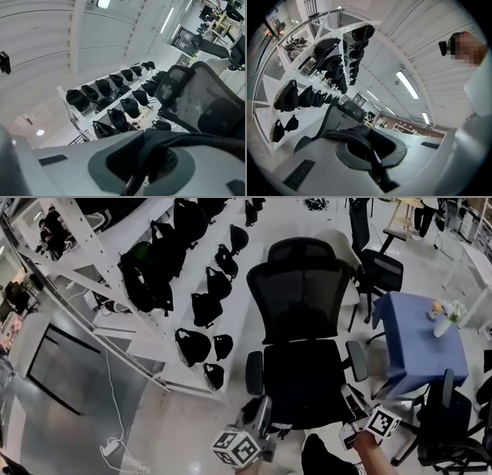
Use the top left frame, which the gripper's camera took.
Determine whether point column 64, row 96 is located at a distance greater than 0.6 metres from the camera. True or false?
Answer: true
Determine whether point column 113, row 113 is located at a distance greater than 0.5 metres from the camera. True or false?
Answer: true
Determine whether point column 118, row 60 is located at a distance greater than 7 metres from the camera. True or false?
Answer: false
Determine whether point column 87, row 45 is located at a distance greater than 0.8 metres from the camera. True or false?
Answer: true
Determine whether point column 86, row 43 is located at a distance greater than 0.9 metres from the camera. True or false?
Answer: true
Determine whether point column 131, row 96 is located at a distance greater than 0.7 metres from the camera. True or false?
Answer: true
